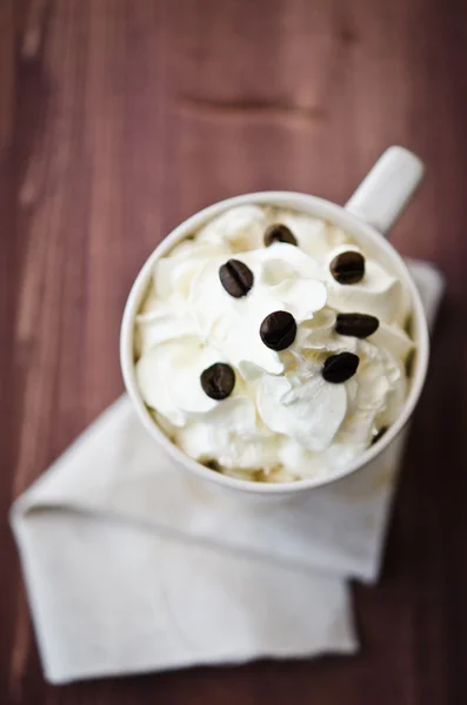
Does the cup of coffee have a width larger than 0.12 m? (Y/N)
N.
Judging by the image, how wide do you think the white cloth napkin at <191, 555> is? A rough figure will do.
About 0.12 m.
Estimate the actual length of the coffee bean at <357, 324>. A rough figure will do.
About 0.01 m.
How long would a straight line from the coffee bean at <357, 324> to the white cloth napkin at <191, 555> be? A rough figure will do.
About 0.12 m.
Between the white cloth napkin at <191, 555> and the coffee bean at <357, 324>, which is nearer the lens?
The coffee bean.
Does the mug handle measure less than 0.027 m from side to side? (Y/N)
Y.
